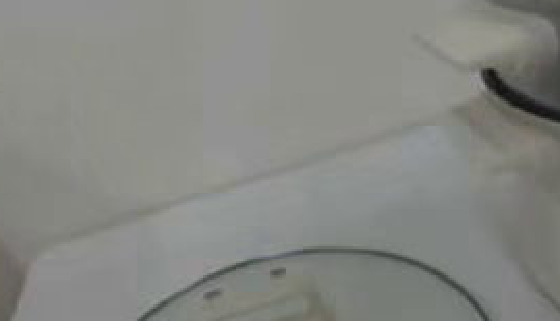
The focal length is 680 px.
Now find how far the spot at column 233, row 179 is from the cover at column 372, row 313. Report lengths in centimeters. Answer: 28cm
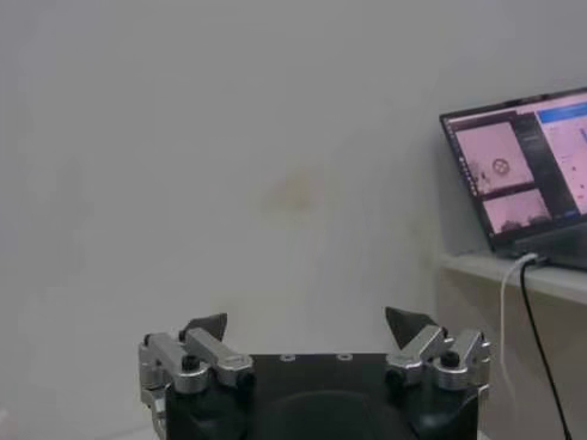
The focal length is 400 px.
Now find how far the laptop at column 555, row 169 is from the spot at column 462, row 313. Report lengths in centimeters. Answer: 31cm
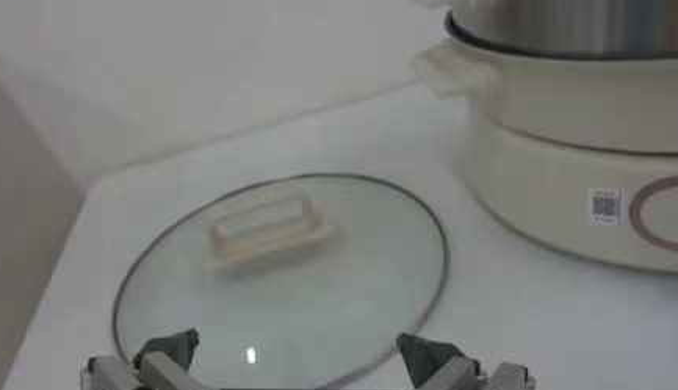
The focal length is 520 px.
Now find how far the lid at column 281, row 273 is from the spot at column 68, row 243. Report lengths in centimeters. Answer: 27cm
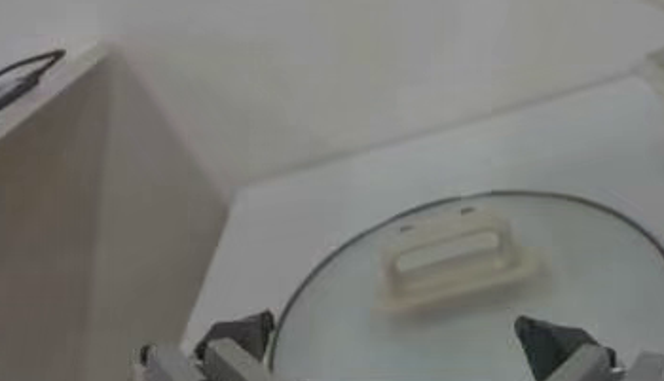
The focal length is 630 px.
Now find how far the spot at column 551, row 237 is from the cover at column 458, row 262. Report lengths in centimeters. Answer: 10cm
